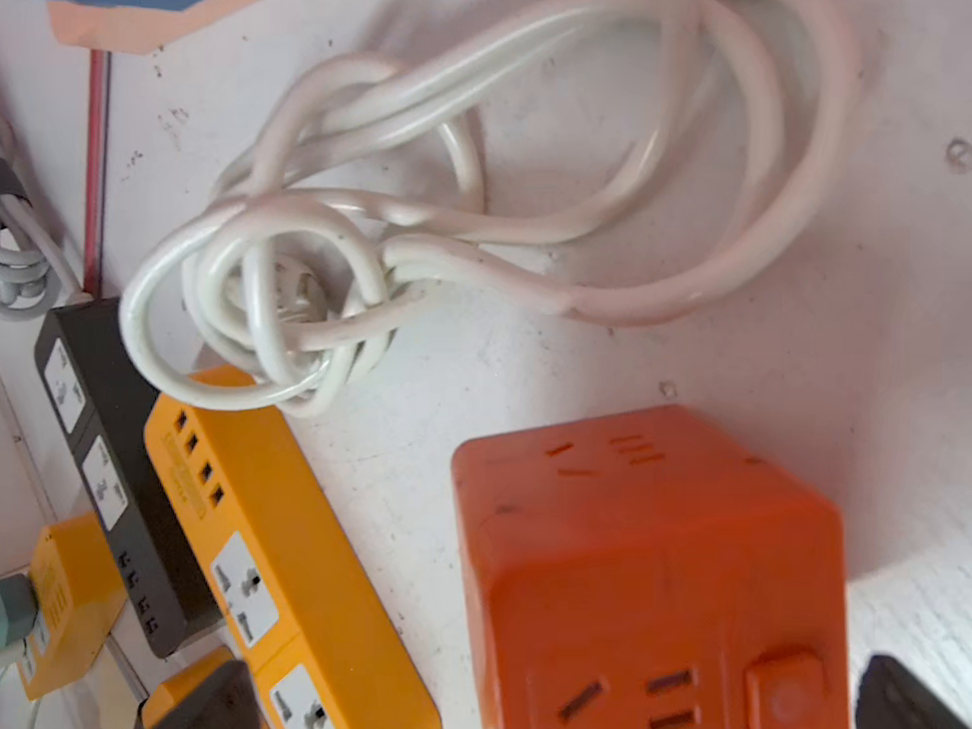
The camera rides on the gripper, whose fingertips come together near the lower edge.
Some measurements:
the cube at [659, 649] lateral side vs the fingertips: right
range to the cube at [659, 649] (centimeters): 10
